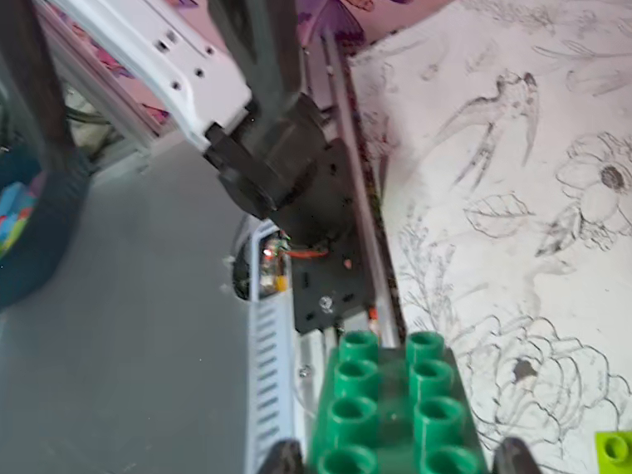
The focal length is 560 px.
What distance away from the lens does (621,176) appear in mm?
393

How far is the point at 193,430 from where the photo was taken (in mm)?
488

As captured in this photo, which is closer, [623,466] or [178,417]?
[623,466]

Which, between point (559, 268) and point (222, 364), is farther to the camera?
point (222, 364)

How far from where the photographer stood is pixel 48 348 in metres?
0.663

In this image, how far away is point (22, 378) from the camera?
0.662 m

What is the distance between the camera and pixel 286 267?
52.8cm

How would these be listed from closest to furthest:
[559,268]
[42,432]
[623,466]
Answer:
[623,466], [559,268], [42,432]

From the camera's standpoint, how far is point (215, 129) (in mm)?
415

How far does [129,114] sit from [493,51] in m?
0.483

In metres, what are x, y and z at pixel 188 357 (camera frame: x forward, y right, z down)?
(0.538, -0.107, 0.094)

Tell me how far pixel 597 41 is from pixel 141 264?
52.0 centimetres

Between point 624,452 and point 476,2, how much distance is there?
52.3cm

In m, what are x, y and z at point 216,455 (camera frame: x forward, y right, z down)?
(0.463, -0.070, 0.148)

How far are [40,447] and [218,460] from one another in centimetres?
21.3

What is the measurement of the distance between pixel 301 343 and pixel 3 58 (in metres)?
0.384

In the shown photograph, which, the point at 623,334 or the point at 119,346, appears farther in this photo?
the point at 119,346

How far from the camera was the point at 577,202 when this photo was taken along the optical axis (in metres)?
0.403

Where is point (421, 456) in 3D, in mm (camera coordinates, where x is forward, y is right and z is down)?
(94, 18, 32)

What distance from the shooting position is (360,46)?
751 millimetres

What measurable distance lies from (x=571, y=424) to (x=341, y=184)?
0.298 meters

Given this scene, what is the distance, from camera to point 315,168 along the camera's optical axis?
1.538ft

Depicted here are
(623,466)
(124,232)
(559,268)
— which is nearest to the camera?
(623,466)
